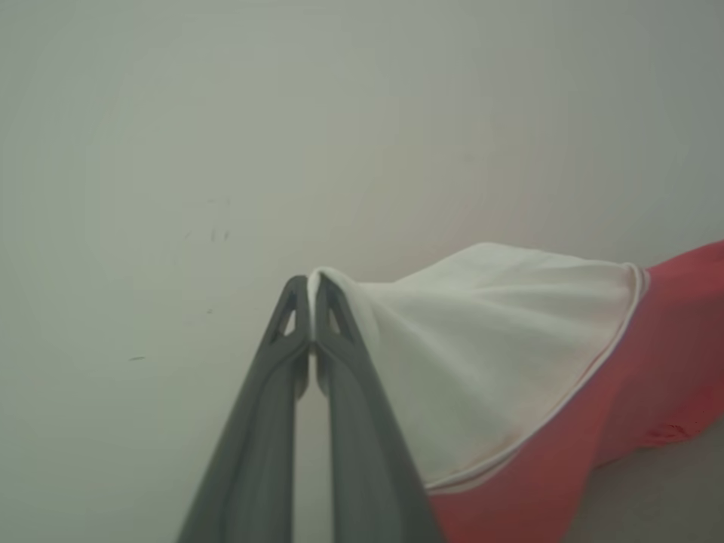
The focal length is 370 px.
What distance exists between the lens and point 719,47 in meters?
0.417

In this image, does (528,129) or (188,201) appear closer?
(188,201)

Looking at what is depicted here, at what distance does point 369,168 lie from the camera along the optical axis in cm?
35.3

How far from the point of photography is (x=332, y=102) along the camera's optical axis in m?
0.327

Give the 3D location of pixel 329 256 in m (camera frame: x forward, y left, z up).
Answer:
(0.360, 0.032, 0.015)

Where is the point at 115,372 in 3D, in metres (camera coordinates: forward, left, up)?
(0.355, 0.252, -0.105)

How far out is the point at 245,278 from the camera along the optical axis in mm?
364

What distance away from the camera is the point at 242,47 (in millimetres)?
298

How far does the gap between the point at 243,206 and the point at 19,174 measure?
0.189m

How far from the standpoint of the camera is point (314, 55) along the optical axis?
0.314 metres

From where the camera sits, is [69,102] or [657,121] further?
[657,121]

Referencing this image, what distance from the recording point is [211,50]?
0.293m

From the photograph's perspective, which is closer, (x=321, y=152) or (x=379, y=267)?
(x=321, y=152)

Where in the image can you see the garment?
(674, 361)

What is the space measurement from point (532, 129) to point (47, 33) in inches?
18.04

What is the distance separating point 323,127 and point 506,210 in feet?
0.765

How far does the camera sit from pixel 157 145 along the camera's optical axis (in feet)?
0.979

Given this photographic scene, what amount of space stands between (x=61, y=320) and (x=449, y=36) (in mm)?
447
